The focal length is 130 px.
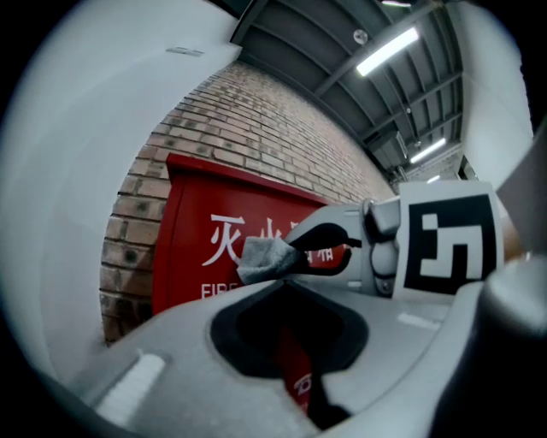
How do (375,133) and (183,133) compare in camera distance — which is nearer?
(183,133)

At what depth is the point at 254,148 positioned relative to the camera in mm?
513

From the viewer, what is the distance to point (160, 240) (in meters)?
0.11

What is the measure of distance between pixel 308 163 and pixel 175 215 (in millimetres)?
731

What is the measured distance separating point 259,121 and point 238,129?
0.621 ft

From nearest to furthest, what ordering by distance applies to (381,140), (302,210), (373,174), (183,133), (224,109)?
(302,210) < (183,133) < (224,109) < (373,174) < (381,140)

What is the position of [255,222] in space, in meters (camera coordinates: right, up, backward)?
(-0.032, -0.008, -0.174)

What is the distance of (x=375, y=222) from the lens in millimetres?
79

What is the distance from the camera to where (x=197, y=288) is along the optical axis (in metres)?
0.11

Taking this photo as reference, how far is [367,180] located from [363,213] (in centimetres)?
181.6

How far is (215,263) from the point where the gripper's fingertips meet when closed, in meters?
0.08

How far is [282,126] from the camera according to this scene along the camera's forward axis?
28.65 inches

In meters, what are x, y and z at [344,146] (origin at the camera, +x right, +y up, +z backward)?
(0.846, 0.901, -1.429)

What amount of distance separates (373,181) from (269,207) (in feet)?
7.23

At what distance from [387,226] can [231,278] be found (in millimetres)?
153

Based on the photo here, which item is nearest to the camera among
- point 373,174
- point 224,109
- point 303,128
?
point 224,109

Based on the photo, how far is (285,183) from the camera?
1.770 feet

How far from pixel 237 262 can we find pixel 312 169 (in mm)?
700

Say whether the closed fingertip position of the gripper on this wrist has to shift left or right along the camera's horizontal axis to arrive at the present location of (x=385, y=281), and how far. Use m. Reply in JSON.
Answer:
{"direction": "right", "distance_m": 0.068}

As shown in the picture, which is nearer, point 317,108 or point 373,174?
point 317,108

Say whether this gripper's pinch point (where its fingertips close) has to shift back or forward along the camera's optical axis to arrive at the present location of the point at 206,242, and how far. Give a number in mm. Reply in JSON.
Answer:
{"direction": "forward", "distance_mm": 22}

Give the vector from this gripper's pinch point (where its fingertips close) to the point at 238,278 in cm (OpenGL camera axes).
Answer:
(-5.4, -1.7, -2.6)

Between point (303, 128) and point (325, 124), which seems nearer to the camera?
point (303, 128)

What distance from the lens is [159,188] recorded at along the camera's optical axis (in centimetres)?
27.1

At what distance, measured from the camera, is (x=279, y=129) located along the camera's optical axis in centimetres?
68.4

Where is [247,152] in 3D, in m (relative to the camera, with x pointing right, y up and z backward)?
(-0.125, 0.260, -0.482)

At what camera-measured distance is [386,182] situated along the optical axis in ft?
9.91
